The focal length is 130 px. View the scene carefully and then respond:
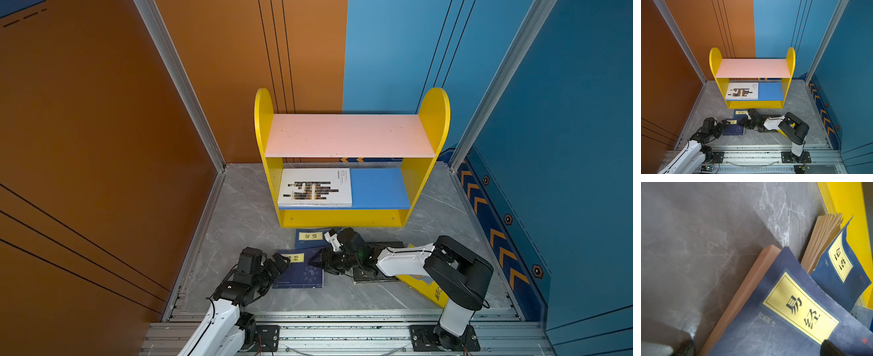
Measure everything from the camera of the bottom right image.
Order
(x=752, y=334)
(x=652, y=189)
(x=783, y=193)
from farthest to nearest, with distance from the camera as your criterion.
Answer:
(x=783, y=193) → (x=752, y=334) → (x=652, y=189)

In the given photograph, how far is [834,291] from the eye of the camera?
0.650ft

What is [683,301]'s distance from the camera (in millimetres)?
88

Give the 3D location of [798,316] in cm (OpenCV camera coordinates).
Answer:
(3.7, 4.0, 11.1)

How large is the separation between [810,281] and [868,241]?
0.332 metres

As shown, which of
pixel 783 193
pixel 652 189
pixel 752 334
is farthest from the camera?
pixel 783 193

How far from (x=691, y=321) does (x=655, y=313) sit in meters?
0.023

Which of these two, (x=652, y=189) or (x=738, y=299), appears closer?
(x=652, y=189)

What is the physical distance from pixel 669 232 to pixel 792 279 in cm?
8.8

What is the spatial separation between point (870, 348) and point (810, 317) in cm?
11.1

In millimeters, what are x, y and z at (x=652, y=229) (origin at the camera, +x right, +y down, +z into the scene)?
(-60, -21, 75)

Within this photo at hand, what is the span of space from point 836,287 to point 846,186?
5.78 inches

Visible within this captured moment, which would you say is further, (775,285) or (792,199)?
(792,199)

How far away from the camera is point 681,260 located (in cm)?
8.5

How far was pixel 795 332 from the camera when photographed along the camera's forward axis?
4.44 inches

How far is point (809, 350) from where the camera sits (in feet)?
0.404

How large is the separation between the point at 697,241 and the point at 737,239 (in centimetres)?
3.1

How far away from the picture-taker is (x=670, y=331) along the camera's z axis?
86 mm

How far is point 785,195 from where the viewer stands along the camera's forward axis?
13.7cm

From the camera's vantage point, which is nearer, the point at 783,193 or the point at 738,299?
the point at 738,299

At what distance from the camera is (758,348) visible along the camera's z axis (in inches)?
4.02

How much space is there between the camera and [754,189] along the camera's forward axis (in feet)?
0.370

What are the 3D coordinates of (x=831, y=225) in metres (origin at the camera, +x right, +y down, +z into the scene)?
(0.089, -0.049, 0.154)
